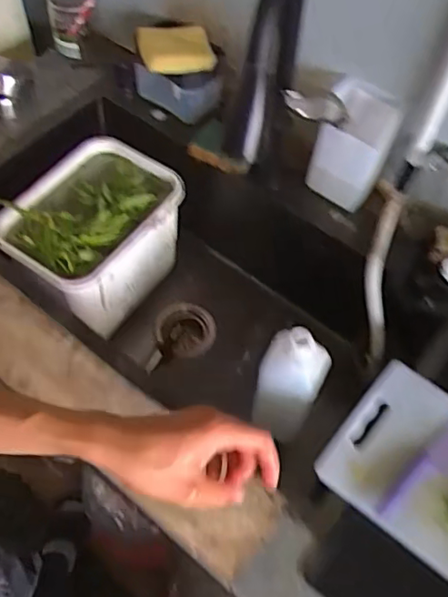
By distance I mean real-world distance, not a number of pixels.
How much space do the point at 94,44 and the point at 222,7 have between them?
0.932 ft

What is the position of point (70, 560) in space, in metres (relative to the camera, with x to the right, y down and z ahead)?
(-0.359, 0.611, 1.369)

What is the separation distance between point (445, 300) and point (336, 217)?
198 mm

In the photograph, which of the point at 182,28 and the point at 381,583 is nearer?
the point at 381,583

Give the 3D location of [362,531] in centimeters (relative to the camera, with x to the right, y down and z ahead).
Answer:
(15.6, 26.2, 67.1)

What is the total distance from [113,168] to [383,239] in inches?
17.97

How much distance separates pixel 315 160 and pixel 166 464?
53.8cm

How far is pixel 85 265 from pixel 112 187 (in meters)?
0.154

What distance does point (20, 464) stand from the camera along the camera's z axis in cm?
152.6

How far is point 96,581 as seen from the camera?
139.1 centimetres

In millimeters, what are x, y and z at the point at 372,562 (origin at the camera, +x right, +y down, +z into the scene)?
(163, 292, 657)

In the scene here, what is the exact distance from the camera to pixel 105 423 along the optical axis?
0.489 m

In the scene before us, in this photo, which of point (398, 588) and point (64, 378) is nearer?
point (398, 588)

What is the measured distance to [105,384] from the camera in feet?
2.422

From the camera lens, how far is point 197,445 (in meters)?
0.478

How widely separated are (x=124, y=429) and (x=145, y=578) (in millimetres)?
1073

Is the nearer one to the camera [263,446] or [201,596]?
[263,446]

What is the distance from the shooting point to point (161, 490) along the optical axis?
46.8 cm

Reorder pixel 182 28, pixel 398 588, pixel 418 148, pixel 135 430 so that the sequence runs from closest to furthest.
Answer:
1. pixel 135 430
2. pixel 398 588
3. pixel 418 148
4. pixel 182 28

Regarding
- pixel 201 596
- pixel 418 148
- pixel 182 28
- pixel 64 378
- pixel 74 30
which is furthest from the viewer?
pixel 201 596

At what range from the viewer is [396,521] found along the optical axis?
665mm

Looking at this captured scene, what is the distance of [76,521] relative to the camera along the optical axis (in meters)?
1.461

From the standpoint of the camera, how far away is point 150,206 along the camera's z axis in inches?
36.13
